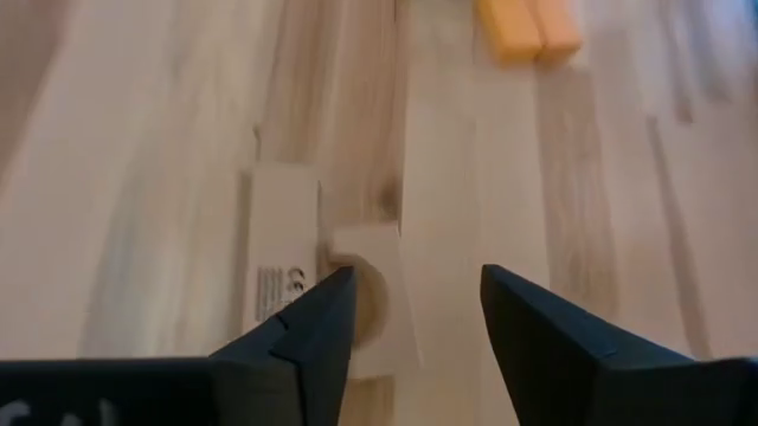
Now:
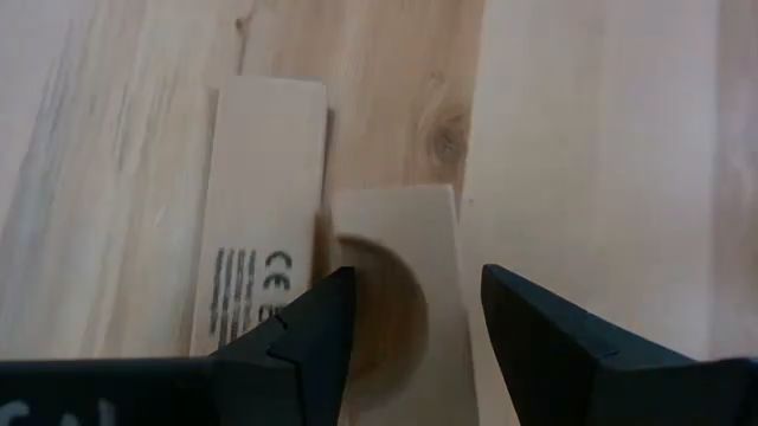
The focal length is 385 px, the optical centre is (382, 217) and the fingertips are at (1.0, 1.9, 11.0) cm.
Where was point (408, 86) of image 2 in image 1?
[363, 166]
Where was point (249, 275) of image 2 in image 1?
[278, 284]
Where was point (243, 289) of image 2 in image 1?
[275, 293]
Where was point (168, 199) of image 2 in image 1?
[215, 240]
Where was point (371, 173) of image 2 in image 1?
[344, 220]
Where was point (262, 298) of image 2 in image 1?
[287, 297]
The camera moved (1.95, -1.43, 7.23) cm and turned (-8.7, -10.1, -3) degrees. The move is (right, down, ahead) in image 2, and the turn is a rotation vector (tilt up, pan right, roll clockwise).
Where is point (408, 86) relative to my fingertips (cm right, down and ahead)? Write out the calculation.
Same point in image 1: (363, 166)
Lens distortion: small
With the camera's turn undone = (363, 166) rotated by (8.7, 10.1, 3) degrees = (436, 105)
Shift in x = 436 - 408 = 28 px
Pixels from centre = 436 - 382 = 54 px
Depth = (focal length * move right - pixels from centre * move ahead) / shift = (385 * 1.95 - 54 * 7.23) / 28 = (750.75 - 390.42) / 28 = 360.33 / 28 = 12.9 cm
Right of the camera = (x - centre x) * depth / focal length = (408 - 382) * 12.9 / 385 = 0.9 cm
Down from the camera = (y - centre y) * depth / focal length = (86 - 217) * 12.9 / 385 = -4.4 cm
From the fingertips = (right, down, depth) - fingertips = (0.9, -4.4, 12.9) - (1.0, 1.9, 11.0) = (-0.1, -6.3, 1.9) cm
Is that point where the fingertips would close? no
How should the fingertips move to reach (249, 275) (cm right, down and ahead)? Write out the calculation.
Same point in image 1: (278, 284)
Lens distortion: small
With the camera's turn undone = (278, 284) rotated by (8.7, 10.1, 3) degrees = (348, 220)
Shift in x = 348 - 249 = 99 px
Pixels from centre = 348 - 382 = -34 px
Depth = (focal length * move right - pixels from centre * move ahead) / shift = (385 * 1.95 - (-34) * 7.23) / 99 = (750.75 - (-245.82)) / 99 = 996.57 / 99 = 10.1 cm
Right of the camera = (x - centre x) * depth / focal length = (249 - 382) * 10.1 / 385 = -3.5 cm
Down from the camera = (y - centre y) * depth / focal length = (275 - 217) * 10.1 / 385 = 1.5 cm
From the fingertips = (right, down, depth) - fingertips = (-3.5, 1.5, 10.1) - (1.0, 1.9, 11.0) = (-4.5, -0.4, -0.9) cm
Is that point where the fingertips would close? maybe
